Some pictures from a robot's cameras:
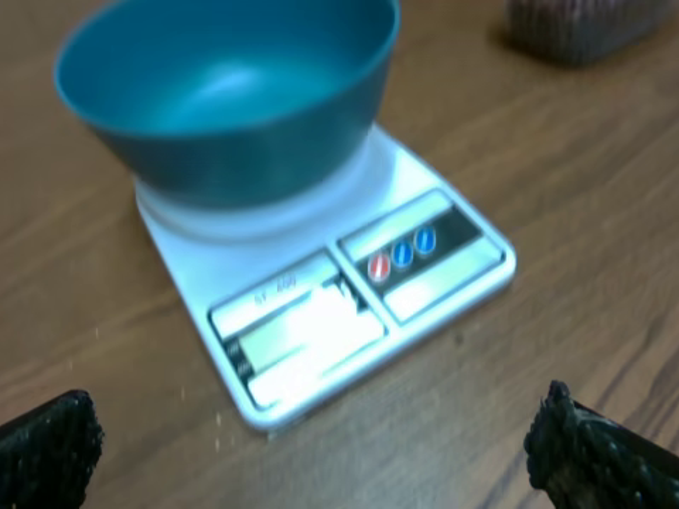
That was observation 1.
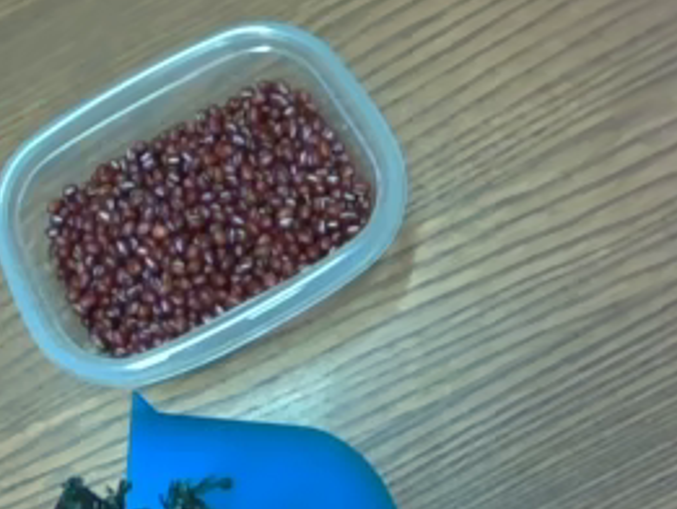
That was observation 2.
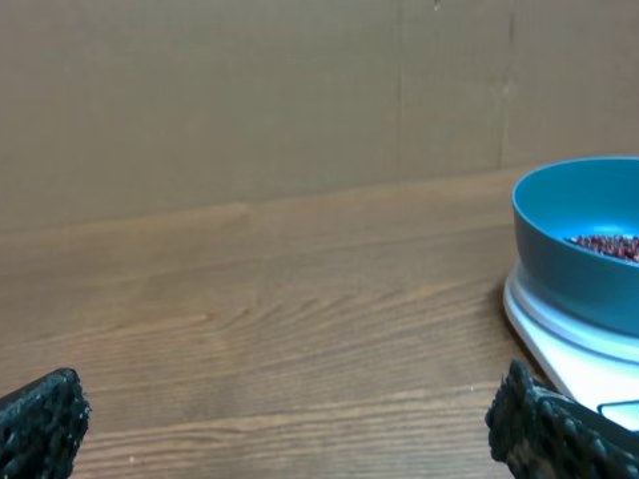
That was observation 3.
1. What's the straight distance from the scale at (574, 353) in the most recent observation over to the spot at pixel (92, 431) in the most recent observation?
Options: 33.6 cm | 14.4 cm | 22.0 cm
33.6 cm
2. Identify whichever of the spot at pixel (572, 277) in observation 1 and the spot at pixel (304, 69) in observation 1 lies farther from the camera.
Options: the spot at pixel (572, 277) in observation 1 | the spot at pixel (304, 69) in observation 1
the spot at pixel (304, 69) in observation 1
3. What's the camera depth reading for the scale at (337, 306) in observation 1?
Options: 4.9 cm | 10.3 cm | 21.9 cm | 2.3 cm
21.9 cm
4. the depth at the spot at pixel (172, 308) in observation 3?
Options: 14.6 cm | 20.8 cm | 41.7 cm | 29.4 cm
41.7 cm
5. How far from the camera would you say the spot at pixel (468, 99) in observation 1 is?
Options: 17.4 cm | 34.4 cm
34.4 cm
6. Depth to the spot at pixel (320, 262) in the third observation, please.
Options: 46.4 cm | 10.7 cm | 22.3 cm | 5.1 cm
46.4 cm
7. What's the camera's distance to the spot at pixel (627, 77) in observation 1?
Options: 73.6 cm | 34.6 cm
34.6 cm
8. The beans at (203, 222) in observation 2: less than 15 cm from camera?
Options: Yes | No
No
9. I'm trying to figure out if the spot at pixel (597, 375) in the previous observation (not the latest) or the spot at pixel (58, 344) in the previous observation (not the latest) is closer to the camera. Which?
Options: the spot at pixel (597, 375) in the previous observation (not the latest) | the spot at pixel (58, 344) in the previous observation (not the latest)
the spot at pixel (58, 344) in the previous observation (not the latest)
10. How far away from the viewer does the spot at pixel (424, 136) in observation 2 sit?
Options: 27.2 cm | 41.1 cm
41.1 cm
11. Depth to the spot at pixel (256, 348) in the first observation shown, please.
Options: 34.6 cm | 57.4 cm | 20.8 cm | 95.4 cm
20.8 cm
